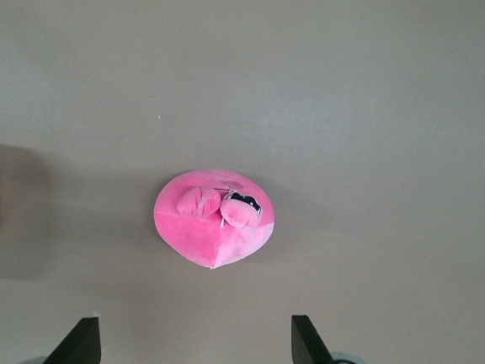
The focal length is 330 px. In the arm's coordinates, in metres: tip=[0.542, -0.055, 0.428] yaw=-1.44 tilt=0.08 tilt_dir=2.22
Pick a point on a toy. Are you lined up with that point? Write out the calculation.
Toy: pixel (214, 221)
Where the gripper would land: (221, 216)
Offset right in the picture ≈ -0.009 m
Offset up in the picture ≈ -0.006 m
Picture right, in the arm's axes = (cos(yaw), sin(yaw)) = (cos(-1.44), sin(-1.44)) = (0.130, -0.991)
Picture up, in the arm's axes = (-sin(yaw), cos(yaw)) = (0.991, 0.130)
Move = offset right · picture right + offset up · picture up = -0.009 · (0.130, -0.991) + (-0.006) · (0.991, 0.130) = (-0.007, 0.008) m
Goal = tip + move = (0.542, -0.055) + (-0.007, 0.008) = (0.535, -0.047) m
Distance to move = √((-0.007)² + 0.008²) = 0.011 m
Lined up (within 0.02 m)? 0.011 < 0.02, so yes
